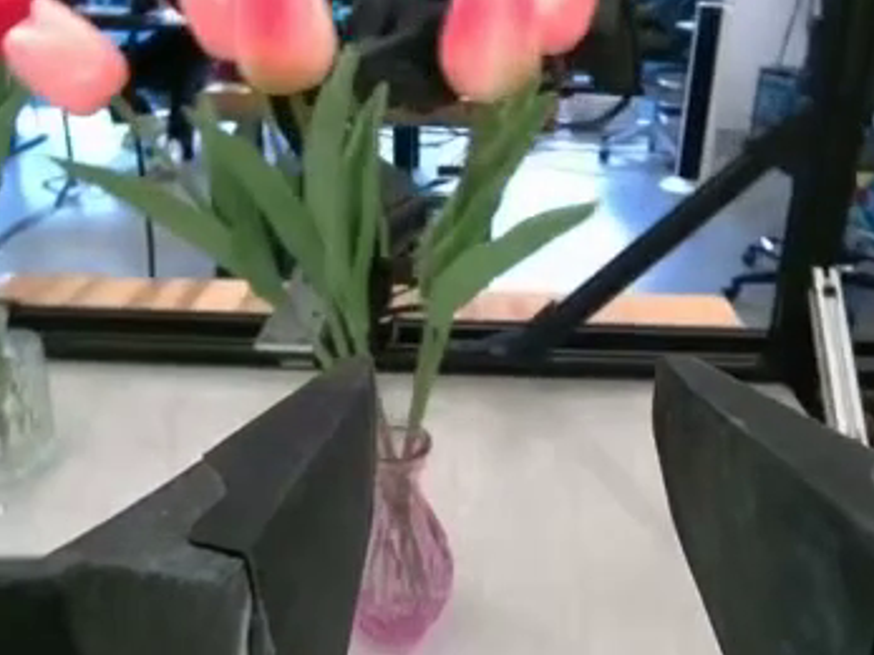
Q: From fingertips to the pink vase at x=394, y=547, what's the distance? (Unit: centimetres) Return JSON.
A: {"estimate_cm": 32}
